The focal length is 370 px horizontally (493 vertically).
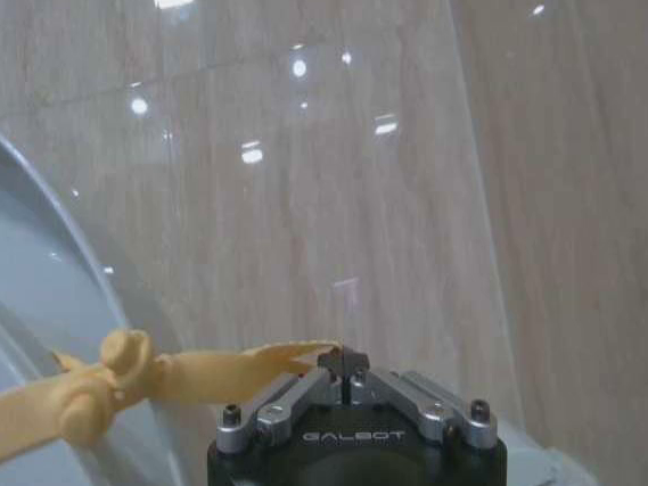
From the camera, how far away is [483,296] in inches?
20.98

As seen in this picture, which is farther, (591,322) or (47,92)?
(47,92)

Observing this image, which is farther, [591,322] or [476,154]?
[476,154]

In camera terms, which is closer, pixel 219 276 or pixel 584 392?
pixel 584 392

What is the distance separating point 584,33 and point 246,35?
19.00 inches

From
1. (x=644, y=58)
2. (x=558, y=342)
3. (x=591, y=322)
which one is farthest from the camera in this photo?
(x=558, y=342)

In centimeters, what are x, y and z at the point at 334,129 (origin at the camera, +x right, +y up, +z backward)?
(1.6, 13.7, -59.4)

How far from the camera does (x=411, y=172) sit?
0.57 meters

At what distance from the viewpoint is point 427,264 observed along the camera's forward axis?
0.55 m

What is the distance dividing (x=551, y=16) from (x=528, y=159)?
14.0cm

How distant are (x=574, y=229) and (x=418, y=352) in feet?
0.75

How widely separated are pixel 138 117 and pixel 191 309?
0.847 ft

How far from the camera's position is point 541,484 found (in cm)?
38.3

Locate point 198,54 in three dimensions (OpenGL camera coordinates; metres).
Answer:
(-0.211, 0.239, -0.624)

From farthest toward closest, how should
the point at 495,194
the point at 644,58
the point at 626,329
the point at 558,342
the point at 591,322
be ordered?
1. the point at 495,194
2. the point at 558,342
3. the point at 591,322
4. the point at 626,329
5. the point at 644,58

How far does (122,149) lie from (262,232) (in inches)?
10.16

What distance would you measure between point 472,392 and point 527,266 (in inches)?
6.27

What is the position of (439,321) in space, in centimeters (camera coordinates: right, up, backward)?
(16.7, -8.6, -53.2)

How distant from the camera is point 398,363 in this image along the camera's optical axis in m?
0.53

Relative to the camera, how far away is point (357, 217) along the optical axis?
1.864ft

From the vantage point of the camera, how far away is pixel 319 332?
1.782 feet

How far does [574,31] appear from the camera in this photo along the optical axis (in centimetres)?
39.0

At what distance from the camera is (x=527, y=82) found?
0.49 m
